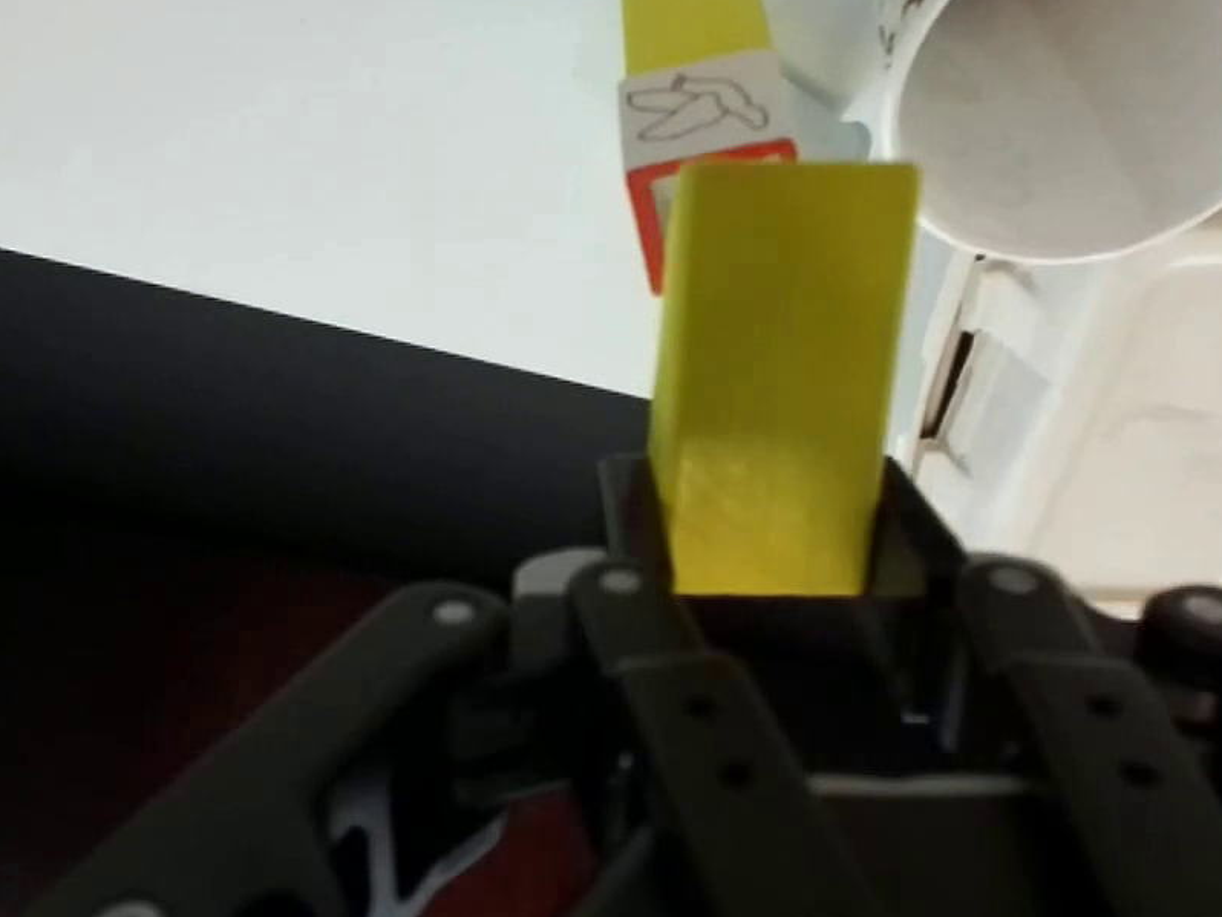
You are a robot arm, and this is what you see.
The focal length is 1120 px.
(1) width of the yellow block near column 787, row 233?
[1] 16 mm [2] 30 mm
Solution: 2
(2) Please tell me how long the yellow block near column 787, row 233 is.
[1] 273 mm [2] 58 mm [3] 126 mm [4] 27 mm
Solution: 2
(3) Can you tell me which is farther away, the paper cup or the yellow block near column 787, row 233?
[1] the yellow block [2] the paper cup
Solution: 2
